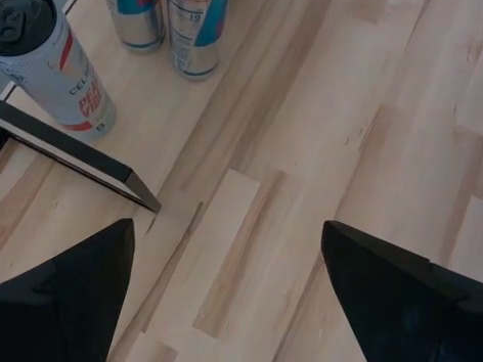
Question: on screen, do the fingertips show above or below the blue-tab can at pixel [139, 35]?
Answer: below

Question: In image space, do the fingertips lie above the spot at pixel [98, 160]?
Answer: no

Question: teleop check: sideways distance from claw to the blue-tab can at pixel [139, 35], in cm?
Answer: 8.1 cm left

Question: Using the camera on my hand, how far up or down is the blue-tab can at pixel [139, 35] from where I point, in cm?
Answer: 8.1 cm up

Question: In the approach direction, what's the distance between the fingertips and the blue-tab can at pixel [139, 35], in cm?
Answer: 27.5 cm

